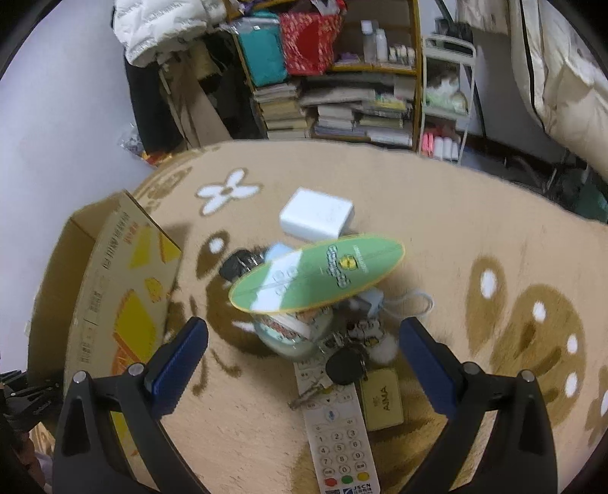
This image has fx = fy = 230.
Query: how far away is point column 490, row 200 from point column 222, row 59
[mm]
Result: 1142 mm.
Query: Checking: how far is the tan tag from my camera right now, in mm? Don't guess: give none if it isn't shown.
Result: 145 mm.
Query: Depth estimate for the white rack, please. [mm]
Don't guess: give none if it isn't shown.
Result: 595 mm.
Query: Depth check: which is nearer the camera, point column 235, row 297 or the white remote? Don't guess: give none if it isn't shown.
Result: The white remote.
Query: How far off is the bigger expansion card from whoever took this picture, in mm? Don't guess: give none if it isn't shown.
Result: none
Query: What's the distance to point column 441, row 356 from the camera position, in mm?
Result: 71 mm.
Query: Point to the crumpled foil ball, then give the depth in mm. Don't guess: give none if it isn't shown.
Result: none
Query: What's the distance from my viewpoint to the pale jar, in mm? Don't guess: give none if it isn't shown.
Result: 157 mm.
